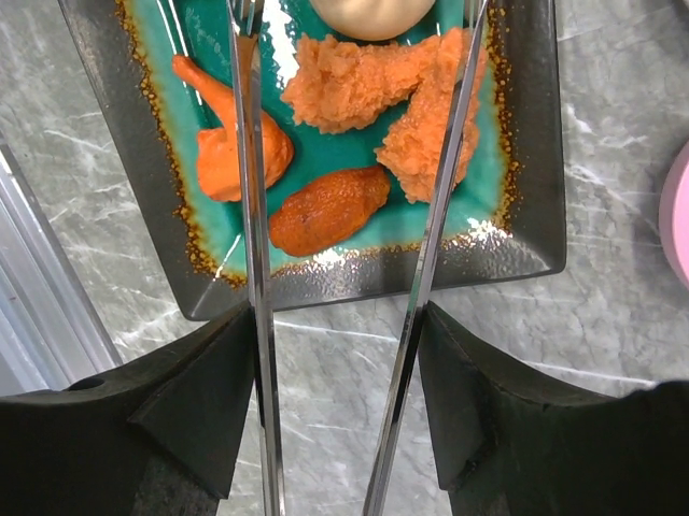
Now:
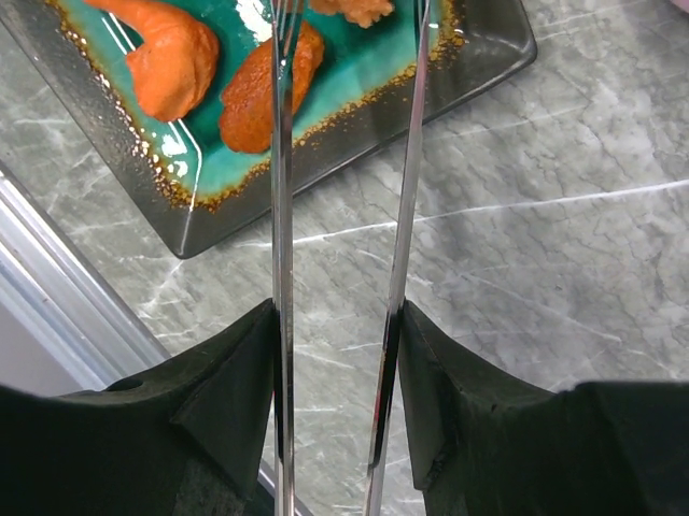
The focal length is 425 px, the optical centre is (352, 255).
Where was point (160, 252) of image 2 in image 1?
[160, 294]
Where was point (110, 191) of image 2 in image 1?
[126, 226]
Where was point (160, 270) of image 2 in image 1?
[153, 309]
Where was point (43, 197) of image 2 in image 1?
[49, 206]
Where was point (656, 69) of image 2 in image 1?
[641, 294]
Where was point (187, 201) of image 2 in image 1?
[212, 270]
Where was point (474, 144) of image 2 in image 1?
[485, 301]
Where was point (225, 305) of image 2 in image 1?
hidden
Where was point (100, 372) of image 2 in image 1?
[50, 379]
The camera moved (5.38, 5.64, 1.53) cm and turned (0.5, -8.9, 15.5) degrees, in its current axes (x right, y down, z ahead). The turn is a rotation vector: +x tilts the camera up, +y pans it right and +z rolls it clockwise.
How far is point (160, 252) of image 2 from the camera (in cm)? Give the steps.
Match in image 1: (160, 294)
Lens distortion: small
Without the rotation = (160, 294) rotated by (-0.5, 8.9, -15.5) degrees = (251, 334)
Shift in x = 251 - 160 = 91 px
Pixels from centre = 251 - 352 = -101 px
Depth = (focal length · move right - pixels from centre · move ahead) / shift = (425 · 5.38 - (-101) · 1.53) / 91 = (2286.5 - (-154.53)) / 91 = 2441.03 / 91 = 26.8 cm
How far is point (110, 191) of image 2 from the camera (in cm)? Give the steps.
Match in image 1: (126, 226)
Lens distortion: small
Without the rotation = (126, 226) rotated by (-0.5, 8.9, -15.5) degrees = (205, 280)
Shift in x = 205 - 110 = 95 px
Pixels from centre = 205 - 352 = -147 px
Depth = (focal length · move right - pixels from centre · move ahead) / shift = (425 · 5.38 - (-147) · 1.53) / 95 = (2286.5 - (-224.91)) / 95 = 2511.41 / 95 = 26.4 cm
